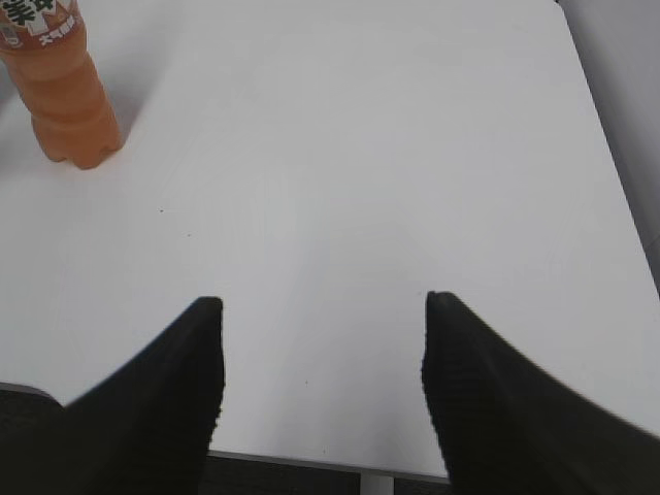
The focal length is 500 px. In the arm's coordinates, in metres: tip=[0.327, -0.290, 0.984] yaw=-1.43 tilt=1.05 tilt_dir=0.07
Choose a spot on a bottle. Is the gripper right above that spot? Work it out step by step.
Bottle: at (44, 54)
Where the gripper would land: (278, 488)
Gap right in the image ~ -0.169 m
Gap up in the image ~ 0.242 m
Image right, in the arm's axes = (cos(yaw), sin(yaw)) = (cos(-1.43), sin(-1.43)) = (0.140, -0.990)
Image up, in the arm's axes = (-sin(yaw), cos(yaw)) = (0.990, 0.140)
Move = gap right * image right + gap up * image up = -0.169 * (0.140, -0.990) + 0.242 * (0.990, 0.140) = (0.216, 0.201) m
Goal = tip + move = (0.327, -0.290) + (0.216, 0.201) = (0.543, -0.089) m
Distance to move = sqrt(0.216**2 + 0.201**2) = 0.295 m
Lined up (within 0.02 m)? 0.295 >= 0.02, so no
